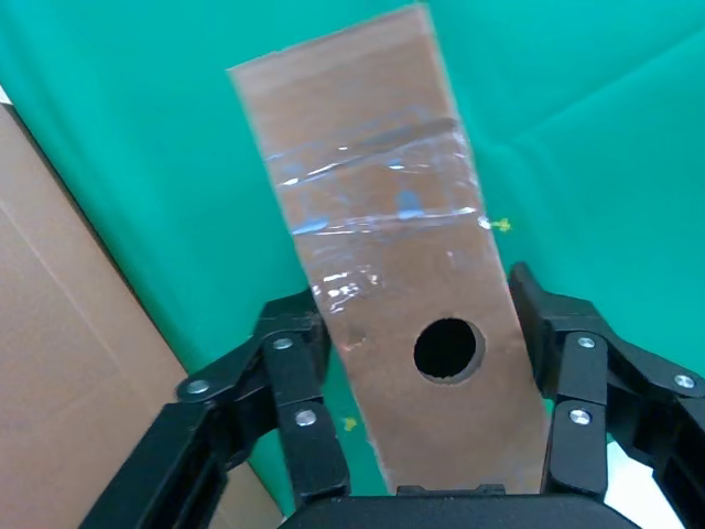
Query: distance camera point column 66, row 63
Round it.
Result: About 35cm from the camera.
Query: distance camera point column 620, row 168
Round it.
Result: About 33cm from the camera.
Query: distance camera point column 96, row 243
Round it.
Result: About 36cm from the camera.
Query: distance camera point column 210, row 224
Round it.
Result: About 36cm from the camera.
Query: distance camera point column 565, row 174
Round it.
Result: About 34cm from the camera.
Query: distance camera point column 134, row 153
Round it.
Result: About 35cm from the camera.
